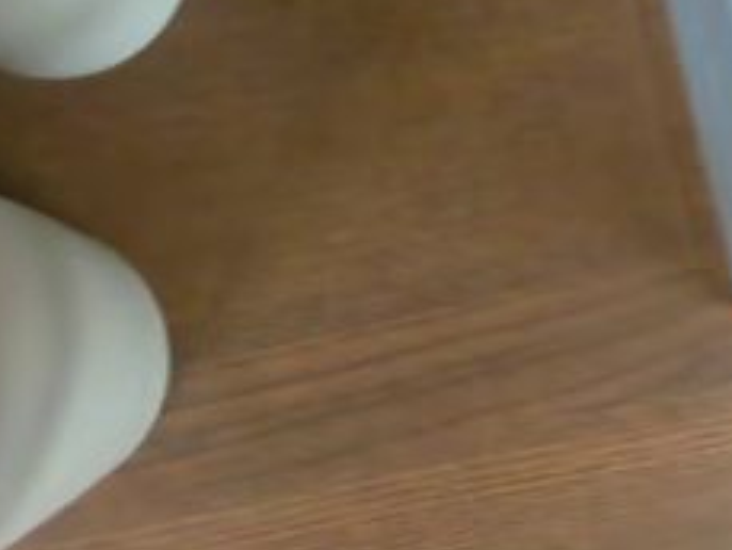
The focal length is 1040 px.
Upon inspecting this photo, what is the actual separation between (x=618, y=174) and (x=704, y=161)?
0.92 inches

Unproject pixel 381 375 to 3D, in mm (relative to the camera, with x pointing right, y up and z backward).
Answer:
(5, -26, -275)

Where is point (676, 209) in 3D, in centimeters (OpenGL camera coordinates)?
(8.3, 1.8, -27.0)

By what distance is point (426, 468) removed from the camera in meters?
0.273

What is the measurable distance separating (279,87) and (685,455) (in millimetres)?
144

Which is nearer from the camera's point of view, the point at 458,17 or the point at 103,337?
the point at 103,337

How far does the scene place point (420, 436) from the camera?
0.898 ft

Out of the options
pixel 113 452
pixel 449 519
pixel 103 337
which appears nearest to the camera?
pixel 103 337

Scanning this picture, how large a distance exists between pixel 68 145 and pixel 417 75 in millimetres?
90

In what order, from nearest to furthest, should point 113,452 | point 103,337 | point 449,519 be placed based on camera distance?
point 103,337, point 113,452, point 449,519

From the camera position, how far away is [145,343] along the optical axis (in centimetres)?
25.7

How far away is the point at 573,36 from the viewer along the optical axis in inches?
10.82

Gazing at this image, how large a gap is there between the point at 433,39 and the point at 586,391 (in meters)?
0.101

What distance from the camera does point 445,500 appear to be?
0.894 feet

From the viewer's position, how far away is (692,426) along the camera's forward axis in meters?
0.267

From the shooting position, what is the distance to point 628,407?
0.269 m

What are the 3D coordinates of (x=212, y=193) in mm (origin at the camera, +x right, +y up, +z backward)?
(-38, 21, -282)

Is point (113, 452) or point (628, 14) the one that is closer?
point (113, 452)

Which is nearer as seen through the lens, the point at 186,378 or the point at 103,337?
the point at 103,337

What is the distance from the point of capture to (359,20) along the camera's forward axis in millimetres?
280

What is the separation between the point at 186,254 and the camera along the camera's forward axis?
0.924ft

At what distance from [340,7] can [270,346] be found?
0.090 metres

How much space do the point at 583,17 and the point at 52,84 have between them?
0.137 metres
